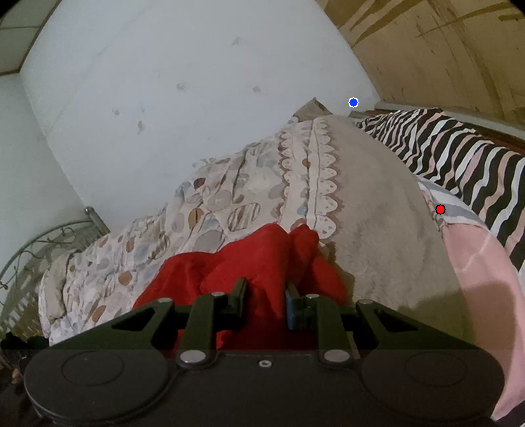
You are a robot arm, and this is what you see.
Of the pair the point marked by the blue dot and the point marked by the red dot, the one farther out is the point marked by the blue dot.
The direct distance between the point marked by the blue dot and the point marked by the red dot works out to 1.204 m.
